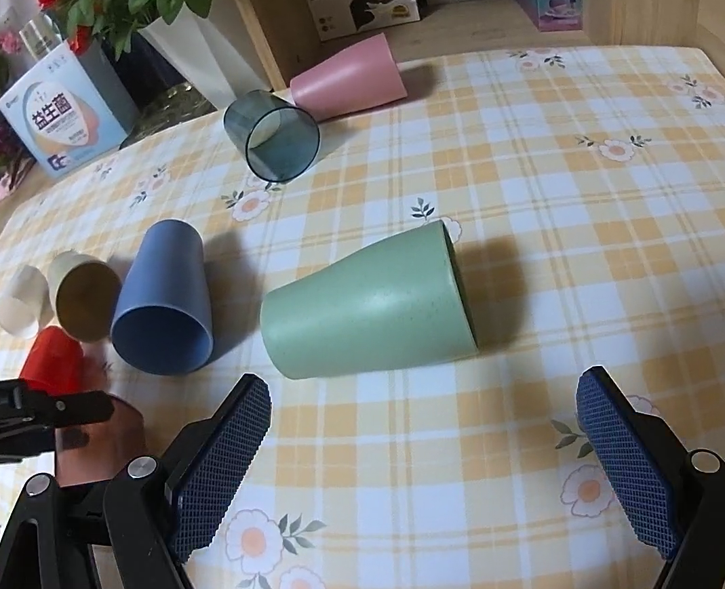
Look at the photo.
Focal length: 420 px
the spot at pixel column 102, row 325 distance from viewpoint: 32.6 centimeters
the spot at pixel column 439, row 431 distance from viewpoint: 21.2 centimeters
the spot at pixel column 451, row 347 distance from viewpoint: 19.6 centimeters
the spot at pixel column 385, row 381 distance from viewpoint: 23.7 centimeters
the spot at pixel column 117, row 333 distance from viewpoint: 24.5 centimeters
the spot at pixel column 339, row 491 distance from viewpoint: 21.0 centimeters
